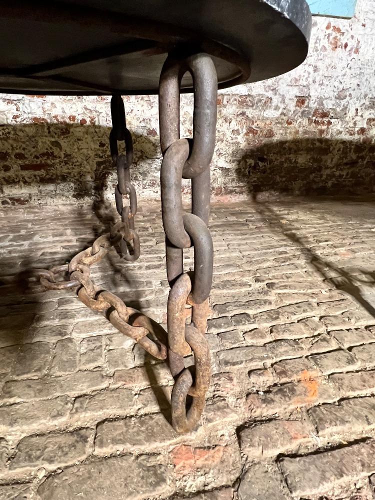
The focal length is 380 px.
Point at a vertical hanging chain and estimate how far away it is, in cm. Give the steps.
Location: (189, 227)
Endpoints: (186, 431), (189, 56)
Apparent size = √((189 − 186)² + (431 − 56)²) = 375 px
Actual size ≈ 70.0 cm
Depth = focal length × actual size / apparent size = 380 × 70.0 / 375 = 70.9 cm
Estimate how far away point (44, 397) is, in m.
1.05
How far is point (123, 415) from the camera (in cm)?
100.7
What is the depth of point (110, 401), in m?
1.04
